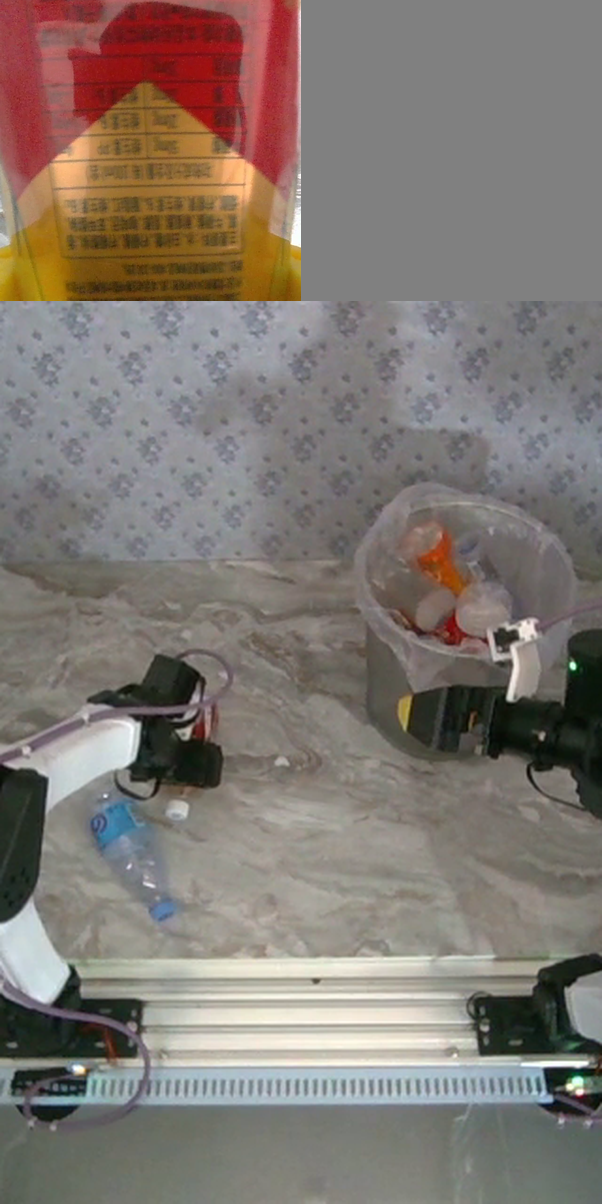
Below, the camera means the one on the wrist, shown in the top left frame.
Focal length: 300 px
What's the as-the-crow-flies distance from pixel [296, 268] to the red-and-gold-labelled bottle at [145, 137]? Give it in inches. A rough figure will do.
Roughly 2 inches.
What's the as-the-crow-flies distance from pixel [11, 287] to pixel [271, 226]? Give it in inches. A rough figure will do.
Roughly 2 inches.
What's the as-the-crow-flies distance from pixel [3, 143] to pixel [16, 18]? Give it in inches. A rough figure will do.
Roughly 1 inch.
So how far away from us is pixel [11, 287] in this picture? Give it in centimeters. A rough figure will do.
That's 7 centimeters.
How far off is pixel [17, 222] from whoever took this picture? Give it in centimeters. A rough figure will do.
6 centimeters, roughly.
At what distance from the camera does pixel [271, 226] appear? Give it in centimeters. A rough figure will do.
Maybe 6 centimeters.
